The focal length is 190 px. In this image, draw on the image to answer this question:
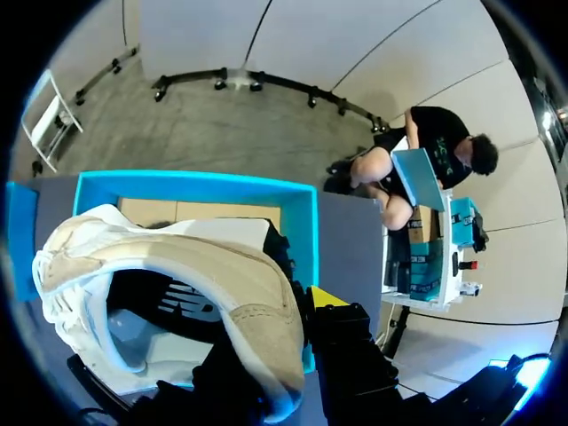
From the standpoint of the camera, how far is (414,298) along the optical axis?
1097mm

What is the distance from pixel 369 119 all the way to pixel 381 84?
1.754 ft

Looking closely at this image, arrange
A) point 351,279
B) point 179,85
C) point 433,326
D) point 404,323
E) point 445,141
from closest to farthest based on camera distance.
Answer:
point 351,279
point 445,141
point 179,85
point 433,326
point 404,323

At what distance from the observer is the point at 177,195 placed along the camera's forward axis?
0.268 m

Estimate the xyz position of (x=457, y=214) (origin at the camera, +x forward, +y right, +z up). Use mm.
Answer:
(887, 1055, 28)

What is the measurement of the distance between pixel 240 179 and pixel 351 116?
1863 mm

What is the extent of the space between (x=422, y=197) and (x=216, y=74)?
1.799 meters

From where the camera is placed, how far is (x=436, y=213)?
3.632ft

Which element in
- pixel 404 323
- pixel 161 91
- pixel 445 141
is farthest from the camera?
pixel 404 323

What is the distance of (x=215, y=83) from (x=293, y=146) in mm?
874

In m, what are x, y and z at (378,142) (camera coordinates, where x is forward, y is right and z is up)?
(0.965, 0.485, 0.450)

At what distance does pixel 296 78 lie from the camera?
1296mm

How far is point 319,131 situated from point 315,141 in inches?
4.68

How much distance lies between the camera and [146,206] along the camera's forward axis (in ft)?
0.897

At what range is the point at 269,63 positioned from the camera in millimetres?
1101

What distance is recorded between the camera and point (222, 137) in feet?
3.662

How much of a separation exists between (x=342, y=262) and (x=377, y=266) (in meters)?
0.138

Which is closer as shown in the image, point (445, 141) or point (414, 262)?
point (445, 141)

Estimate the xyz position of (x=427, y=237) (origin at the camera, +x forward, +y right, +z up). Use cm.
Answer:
(108.1, 92.3, -13.3)

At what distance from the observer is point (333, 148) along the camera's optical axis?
4.864 ft

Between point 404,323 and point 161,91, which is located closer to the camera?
point 161,91

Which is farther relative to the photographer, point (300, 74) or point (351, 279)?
point (300, 74)

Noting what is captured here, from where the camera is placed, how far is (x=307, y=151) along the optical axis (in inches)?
53.96
